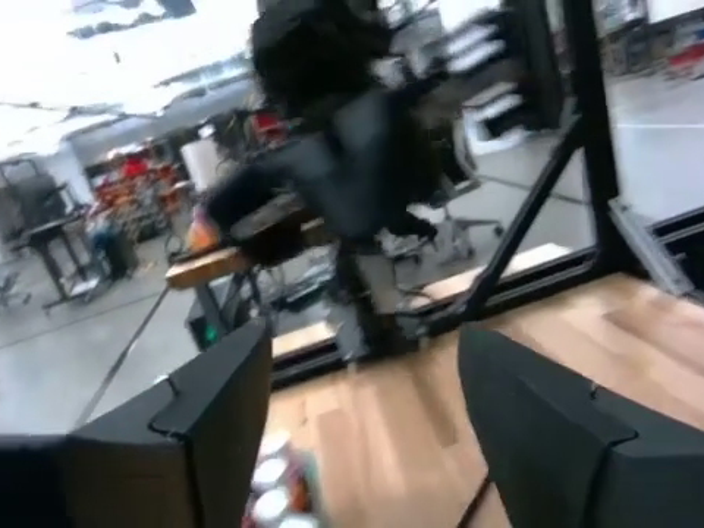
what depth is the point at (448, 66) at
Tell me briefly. Around 0.23 m.
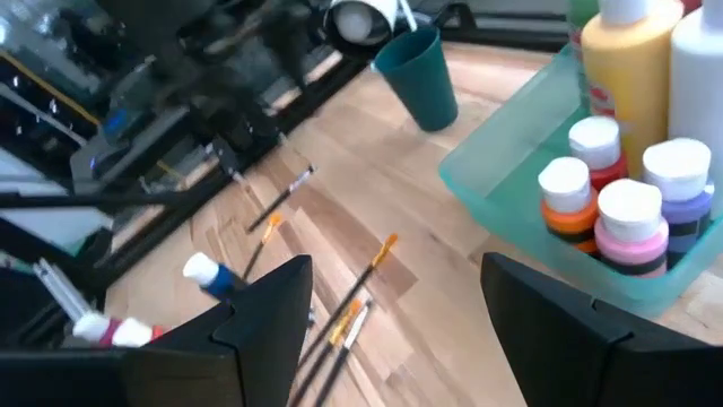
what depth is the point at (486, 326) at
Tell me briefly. Around 0.28 m.
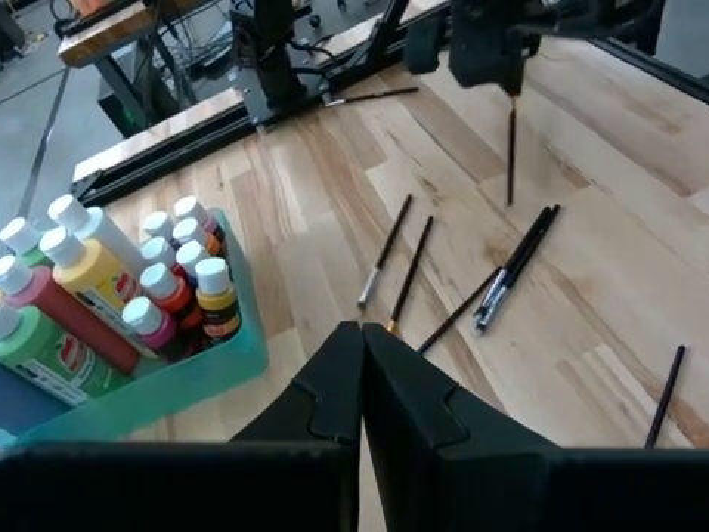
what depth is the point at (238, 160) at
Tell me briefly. Around 0.68 m.
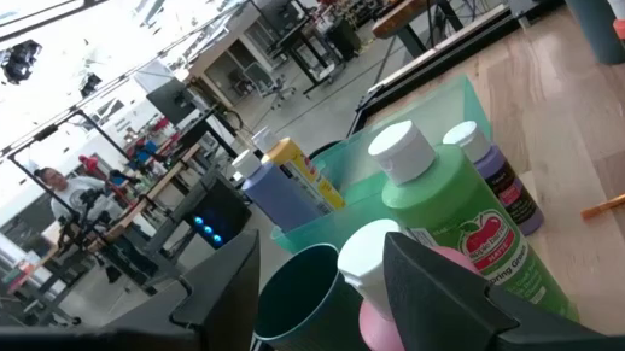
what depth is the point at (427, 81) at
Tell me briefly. Around 0.74 m.
